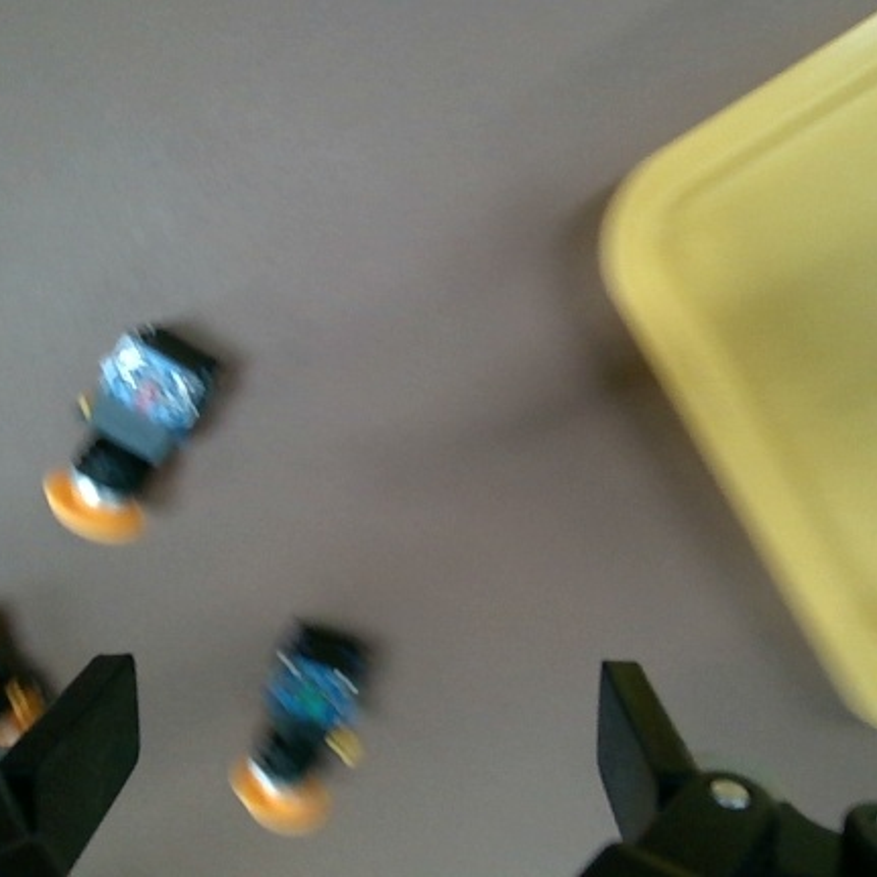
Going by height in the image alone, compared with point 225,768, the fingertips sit higher.
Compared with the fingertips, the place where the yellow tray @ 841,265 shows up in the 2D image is higher.
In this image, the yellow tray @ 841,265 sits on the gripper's right.
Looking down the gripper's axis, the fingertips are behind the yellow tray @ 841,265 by 14.5 cm.
